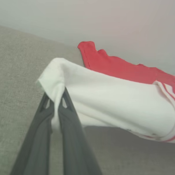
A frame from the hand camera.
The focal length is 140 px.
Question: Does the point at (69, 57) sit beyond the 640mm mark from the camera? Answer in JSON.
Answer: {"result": false}

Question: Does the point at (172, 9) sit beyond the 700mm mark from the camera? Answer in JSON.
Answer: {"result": false}

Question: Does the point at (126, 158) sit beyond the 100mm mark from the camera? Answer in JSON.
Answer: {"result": true}

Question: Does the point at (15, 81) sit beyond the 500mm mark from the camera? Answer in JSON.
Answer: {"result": false}

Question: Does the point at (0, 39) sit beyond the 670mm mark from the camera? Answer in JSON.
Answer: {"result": false}

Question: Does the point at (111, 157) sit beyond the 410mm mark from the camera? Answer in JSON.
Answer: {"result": false}

